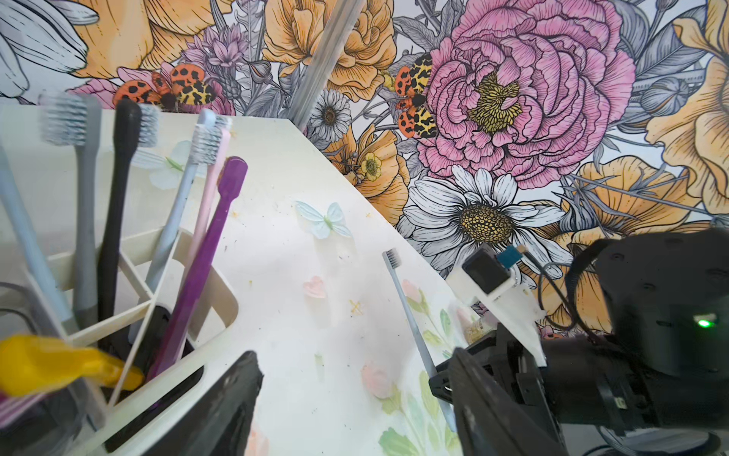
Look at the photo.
| fingertip approach offset of the toothbrush holder near (221, 285) | 7.1 centimetres |
